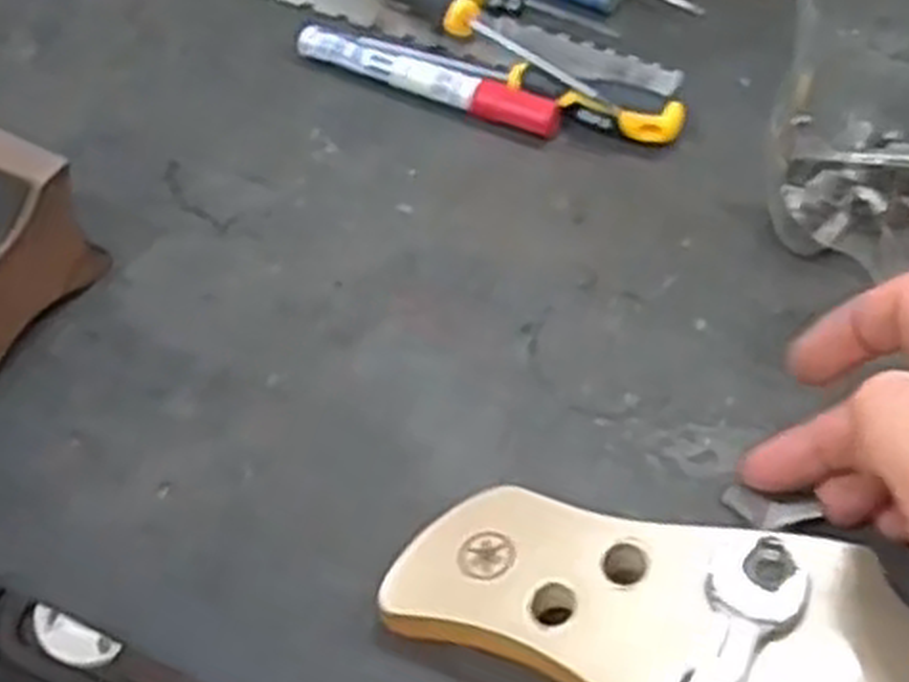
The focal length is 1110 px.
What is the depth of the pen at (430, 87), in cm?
50.5
